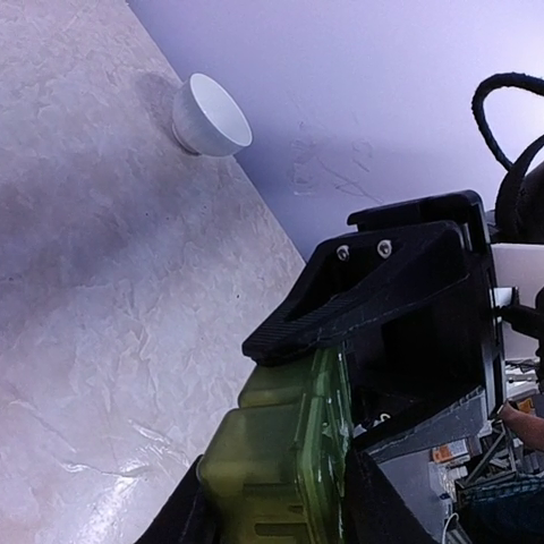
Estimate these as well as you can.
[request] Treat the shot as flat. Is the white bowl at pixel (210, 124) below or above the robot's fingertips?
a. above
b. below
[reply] a.
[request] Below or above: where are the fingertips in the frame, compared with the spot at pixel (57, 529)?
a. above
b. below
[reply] a.
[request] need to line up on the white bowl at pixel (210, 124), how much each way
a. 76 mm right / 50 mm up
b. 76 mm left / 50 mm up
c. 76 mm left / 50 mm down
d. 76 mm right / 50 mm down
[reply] b.
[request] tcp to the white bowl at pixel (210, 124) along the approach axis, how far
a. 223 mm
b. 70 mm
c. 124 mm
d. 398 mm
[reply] d.
